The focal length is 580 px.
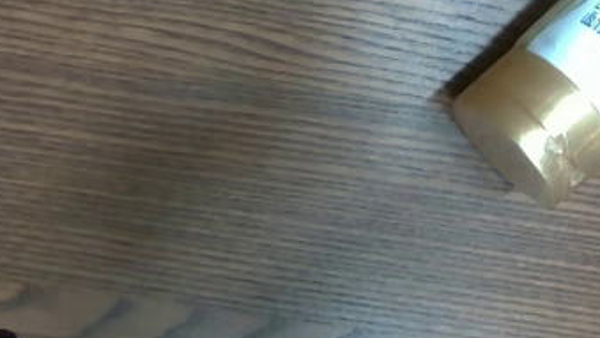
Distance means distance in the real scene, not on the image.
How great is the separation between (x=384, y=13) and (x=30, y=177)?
151 mm

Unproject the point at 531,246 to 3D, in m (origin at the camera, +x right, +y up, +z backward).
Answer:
(0.091, -0.030, -0.222)

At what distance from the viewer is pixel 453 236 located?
22.3 cm

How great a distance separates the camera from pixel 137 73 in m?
0.22

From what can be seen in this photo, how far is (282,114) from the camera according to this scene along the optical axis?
0.717 ft

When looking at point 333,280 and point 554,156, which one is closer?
point 554,156

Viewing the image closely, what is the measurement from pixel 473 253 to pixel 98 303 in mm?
152

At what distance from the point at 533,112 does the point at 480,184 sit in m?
0.06

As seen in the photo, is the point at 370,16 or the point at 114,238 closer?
the point at 370,16

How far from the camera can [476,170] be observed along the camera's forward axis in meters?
0.22

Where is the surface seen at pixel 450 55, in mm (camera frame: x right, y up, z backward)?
(56, 42, -211)

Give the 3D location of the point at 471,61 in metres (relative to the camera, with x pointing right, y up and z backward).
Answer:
(0.064, 0.040, -0.211)

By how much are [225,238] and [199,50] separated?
0.07 m

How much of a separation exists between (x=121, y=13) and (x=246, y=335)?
0.14m

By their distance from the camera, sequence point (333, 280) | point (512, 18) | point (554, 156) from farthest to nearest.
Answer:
point (333, 280), point (512, 18), point (554, 156)

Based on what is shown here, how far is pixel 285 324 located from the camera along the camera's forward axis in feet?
0.77

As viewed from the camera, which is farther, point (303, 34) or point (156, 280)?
point (156, 280)

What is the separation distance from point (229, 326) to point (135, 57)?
0.11 m

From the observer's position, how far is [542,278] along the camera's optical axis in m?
0.22

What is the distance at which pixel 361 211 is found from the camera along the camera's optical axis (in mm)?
223

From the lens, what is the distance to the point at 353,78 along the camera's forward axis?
8.46 inches

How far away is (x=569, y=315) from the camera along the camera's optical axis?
0.743 feet

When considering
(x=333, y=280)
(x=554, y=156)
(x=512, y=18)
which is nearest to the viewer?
(x=554, y=156)
